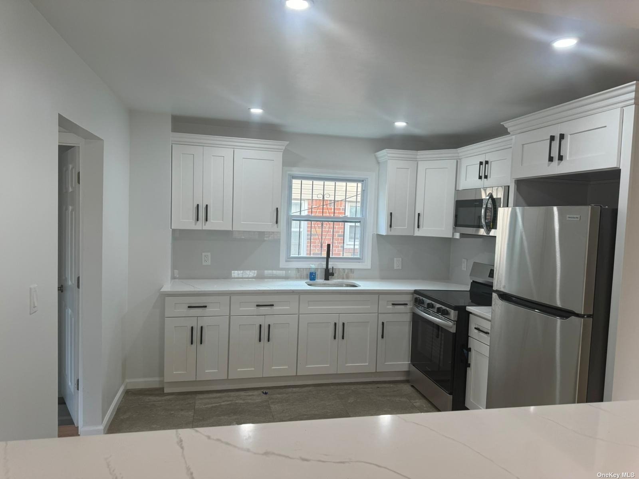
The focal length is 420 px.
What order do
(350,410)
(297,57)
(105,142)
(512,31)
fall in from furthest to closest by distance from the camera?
(350,410) > (105,142) > (297,57) > (512,31)

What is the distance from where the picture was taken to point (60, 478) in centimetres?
78

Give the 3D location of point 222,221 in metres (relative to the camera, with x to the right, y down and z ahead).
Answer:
(-0.91, -0.17, 3.88)

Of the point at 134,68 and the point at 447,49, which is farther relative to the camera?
the point at 134,68

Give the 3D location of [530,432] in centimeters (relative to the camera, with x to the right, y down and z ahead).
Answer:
(53, 48, 104)

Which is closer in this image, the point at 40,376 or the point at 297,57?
the point at 40,376

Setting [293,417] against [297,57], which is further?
[293,417]

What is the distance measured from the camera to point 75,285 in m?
3.01

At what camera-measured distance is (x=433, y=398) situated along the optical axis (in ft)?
11.8

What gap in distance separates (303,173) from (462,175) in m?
1.58

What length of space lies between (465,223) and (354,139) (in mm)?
1483

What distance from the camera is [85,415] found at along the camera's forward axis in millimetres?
2943

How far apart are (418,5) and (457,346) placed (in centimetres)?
256

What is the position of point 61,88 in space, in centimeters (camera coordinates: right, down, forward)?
(-130, -76, 209)

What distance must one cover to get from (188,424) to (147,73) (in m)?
2.49

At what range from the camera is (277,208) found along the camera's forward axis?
4.02 metres

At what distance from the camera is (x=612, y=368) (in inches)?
87.0

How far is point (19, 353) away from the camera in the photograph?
1693 mm

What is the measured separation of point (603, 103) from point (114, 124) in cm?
321

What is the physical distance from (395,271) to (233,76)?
285cm

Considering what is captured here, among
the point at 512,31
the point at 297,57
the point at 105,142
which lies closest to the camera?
the point at 512,31

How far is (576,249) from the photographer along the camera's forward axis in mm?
2234

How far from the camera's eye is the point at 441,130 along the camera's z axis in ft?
13.2
